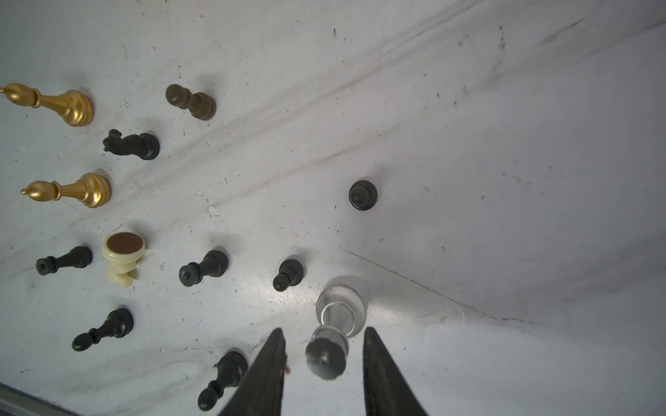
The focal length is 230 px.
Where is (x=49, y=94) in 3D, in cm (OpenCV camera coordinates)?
(-22.8, -8.8, 19.4)

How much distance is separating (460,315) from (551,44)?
130mm

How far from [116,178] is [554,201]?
0.925ft

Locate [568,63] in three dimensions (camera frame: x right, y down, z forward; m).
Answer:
(0.112, -0.061, 0.106)

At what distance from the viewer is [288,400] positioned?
0.515ft

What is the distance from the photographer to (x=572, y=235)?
4.36 inches

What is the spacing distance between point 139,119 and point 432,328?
23.5cm

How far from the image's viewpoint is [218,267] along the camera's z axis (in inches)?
6.05

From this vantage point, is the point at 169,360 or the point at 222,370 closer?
the point at 222,370

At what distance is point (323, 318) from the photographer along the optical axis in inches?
4.97

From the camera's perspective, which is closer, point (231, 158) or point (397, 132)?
point (397, 132)

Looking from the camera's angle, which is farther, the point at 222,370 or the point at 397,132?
the point at 222,370

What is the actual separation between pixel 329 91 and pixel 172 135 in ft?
0.38

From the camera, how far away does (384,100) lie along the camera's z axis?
127 millimetres

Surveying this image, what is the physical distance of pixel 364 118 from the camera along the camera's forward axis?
5.15 inches

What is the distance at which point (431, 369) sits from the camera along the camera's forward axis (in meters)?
0.13

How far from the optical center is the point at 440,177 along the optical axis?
0.405 feet
